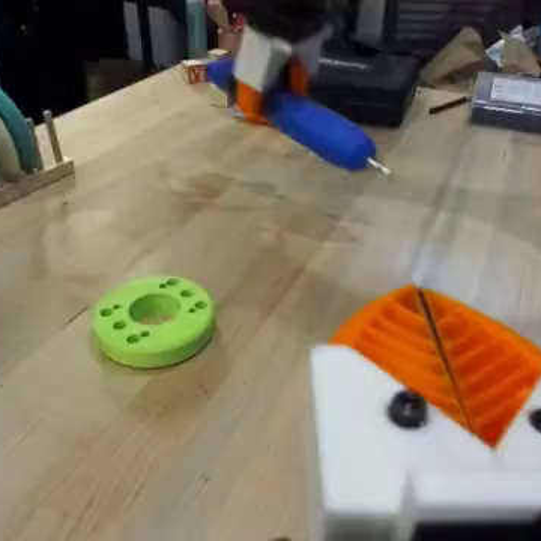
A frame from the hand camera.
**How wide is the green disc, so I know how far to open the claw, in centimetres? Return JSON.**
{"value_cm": 8.5}

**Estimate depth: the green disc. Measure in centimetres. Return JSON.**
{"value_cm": 42.6}

